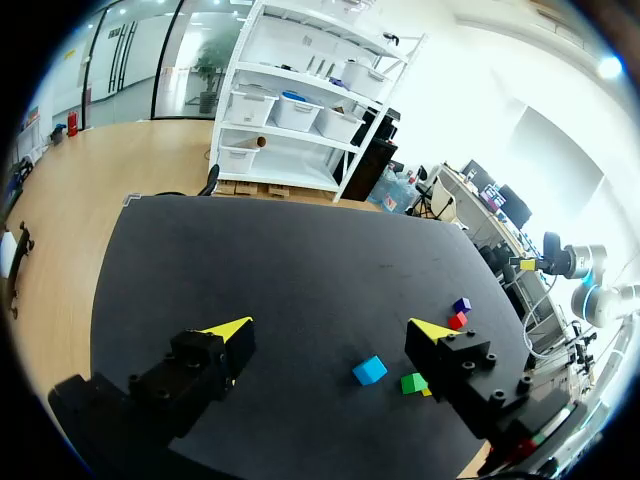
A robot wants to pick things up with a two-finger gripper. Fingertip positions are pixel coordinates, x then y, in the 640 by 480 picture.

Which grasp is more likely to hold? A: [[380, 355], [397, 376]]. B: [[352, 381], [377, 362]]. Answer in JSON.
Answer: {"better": "B", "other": "misses"}

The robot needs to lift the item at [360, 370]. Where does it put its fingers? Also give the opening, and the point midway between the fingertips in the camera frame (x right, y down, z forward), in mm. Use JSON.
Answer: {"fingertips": [[360, 355], [364, 389]], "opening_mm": 53, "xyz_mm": [47, 180, 256]}

